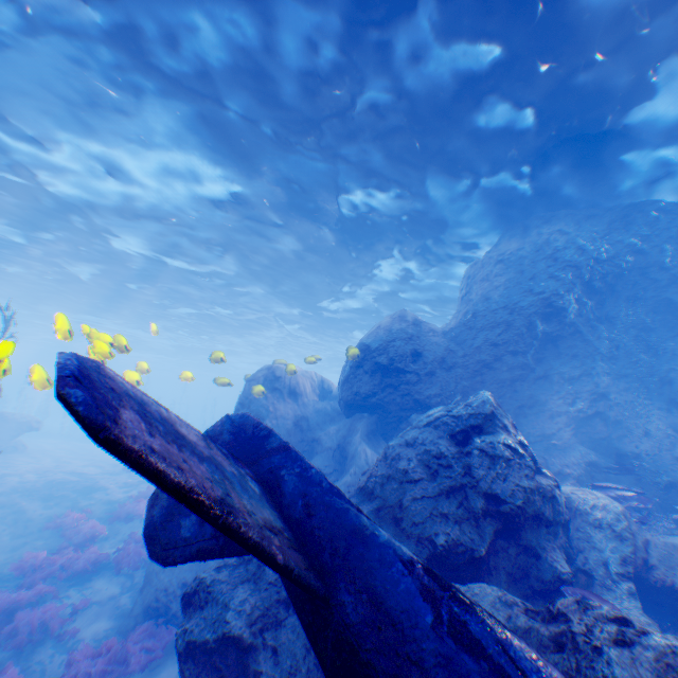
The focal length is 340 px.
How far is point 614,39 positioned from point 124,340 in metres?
13.1

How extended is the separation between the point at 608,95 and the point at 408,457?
1010 cm

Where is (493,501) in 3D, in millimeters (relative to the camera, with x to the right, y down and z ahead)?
(2432, 2565, 5348)

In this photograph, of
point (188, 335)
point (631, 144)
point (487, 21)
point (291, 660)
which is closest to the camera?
point (291, 660)

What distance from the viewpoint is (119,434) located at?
179cm

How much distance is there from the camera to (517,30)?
23.8ft

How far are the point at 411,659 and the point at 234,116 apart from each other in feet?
39.9

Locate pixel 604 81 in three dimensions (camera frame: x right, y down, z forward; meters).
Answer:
(6.34, -6.16, 8.10)

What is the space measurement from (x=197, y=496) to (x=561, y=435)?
465 inches

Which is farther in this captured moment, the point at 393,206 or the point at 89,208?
the point at 89,208

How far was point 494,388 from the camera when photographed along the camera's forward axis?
11.4 meters

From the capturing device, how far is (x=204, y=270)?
69.0ft

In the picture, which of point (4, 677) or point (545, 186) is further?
point (545, 186)

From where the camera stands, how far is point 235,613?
15.2ft

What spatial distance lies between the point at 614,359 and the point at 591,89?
26.9ft

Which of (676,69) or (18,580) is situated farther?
(18,580)

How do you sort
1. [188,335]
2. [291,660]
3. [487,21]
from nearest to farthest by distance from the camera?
1. [291,660]
2. [487,21]
3. [188,335]

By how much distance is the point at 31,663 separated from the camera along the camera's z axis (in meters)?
8.41

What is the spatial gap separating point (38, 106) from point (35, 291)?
24.6 metres

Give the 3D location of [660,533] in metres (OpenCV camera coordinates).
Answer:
(7.25, 4.39, 7.65)

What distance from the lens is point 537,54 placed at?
25.2 ft

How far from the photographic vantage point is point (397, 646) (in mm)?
2400

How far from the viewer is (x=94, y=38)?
8211 mm
